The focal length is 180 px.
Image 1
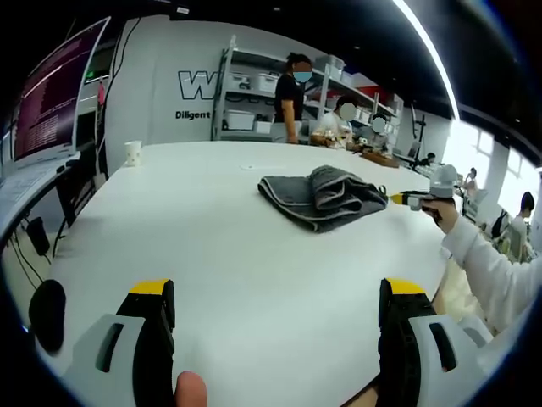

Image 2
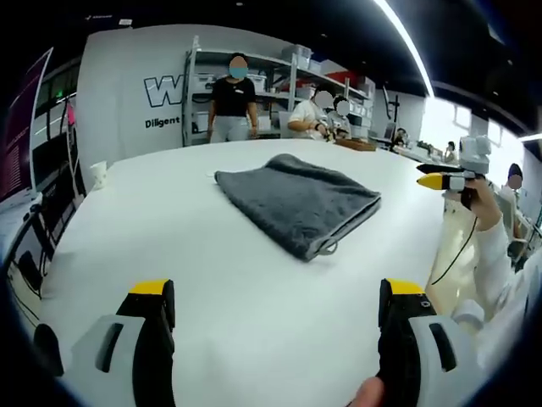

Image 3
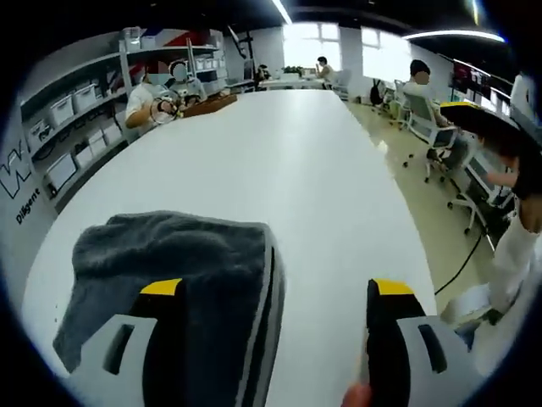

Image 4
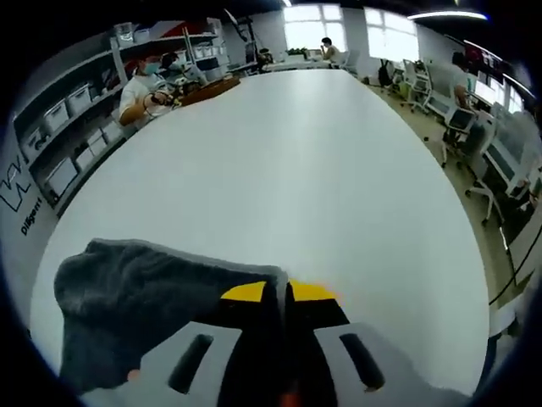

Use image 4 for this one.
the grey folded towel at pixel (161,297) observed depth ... 4.5 inches
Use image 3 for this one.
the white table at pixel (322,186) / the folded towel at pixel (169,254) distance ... 9.7 inches
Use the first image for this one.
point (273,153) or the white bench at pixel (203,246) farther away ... point (273,153)
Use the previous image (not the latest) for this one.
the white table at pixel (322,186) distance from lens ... 11.4 inches
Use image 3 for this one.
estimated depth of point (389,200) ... 9.8 inches
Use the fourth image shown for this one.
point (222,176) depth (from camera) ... 9.6 inches
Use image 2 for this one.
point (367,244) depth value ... 10.9 inches
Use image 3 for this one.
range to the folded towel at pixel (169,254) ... 7.1 inches
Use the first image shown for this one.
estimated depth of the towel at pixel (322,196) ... 12.0 inches
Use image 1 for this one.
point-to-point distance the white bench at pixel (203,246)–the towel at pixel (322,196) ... 8.2 inches
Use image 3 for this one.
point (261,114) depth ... 27.2 inches
